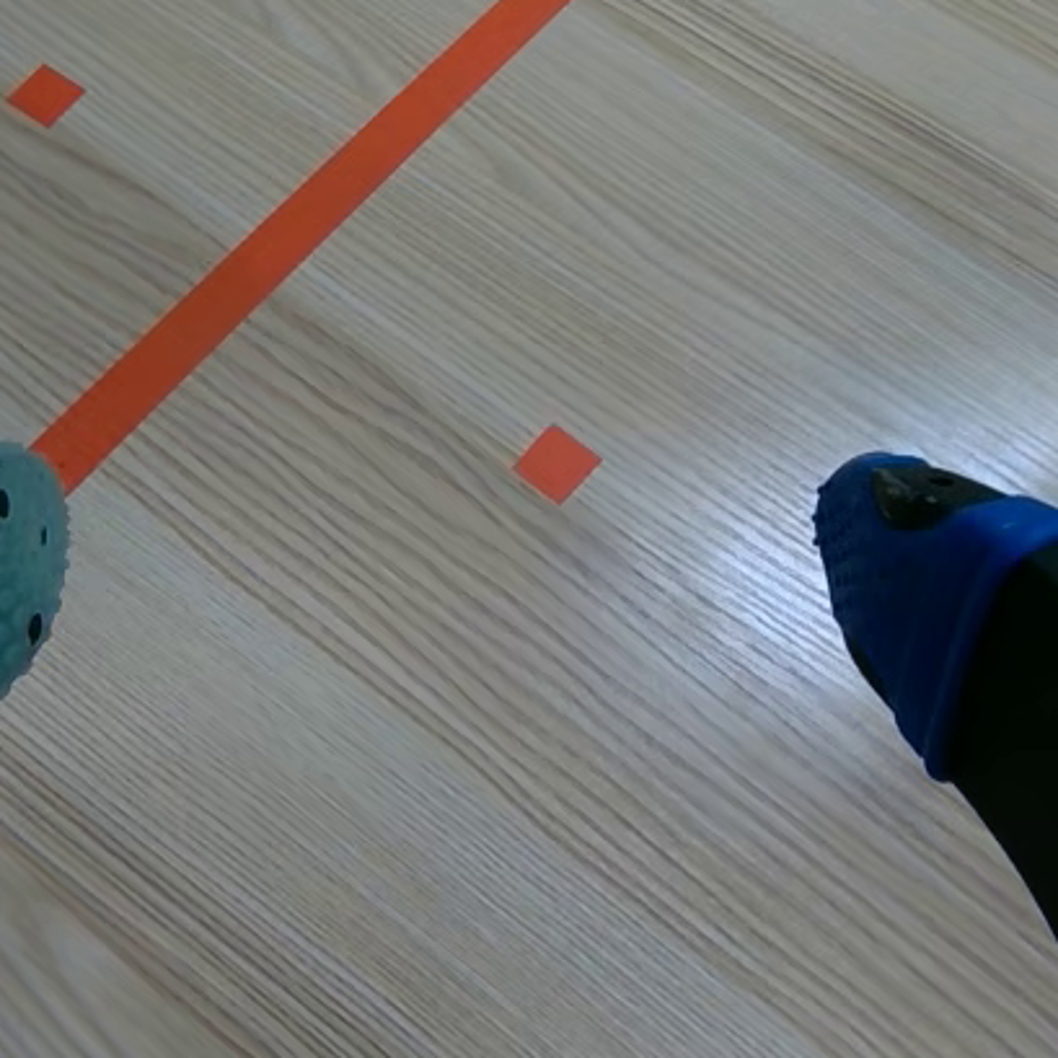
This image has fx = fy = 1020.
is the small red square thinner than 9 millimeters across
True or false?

false

